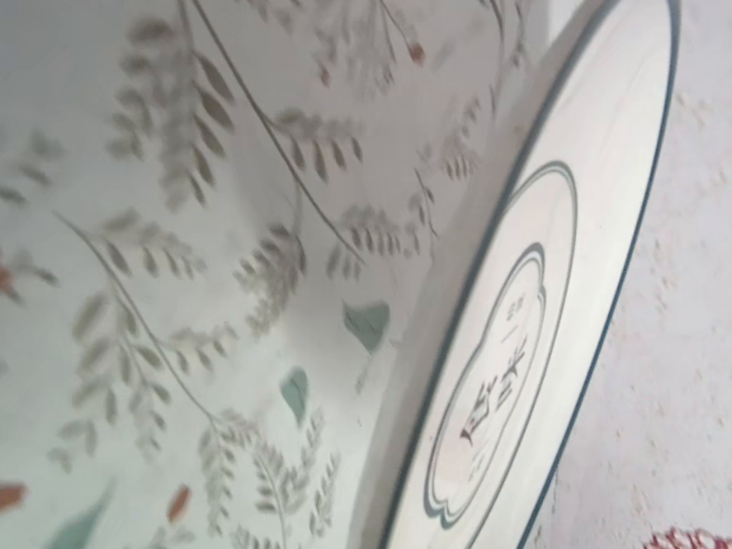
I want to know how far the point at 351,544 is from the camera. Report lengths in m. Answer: Around 0.081 m
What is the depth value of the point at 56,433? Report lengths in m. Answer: Around 0.119 m
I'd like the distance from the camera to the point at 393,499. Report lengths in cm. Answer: Around 7.8 cm
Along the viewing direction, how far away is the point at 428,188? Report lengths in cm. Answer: Around 21.3 cm
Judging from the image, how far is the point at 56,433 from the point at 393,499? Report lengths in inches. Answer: Around 3.3 in
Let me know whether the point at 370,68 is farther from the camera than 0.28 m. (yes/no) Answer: No
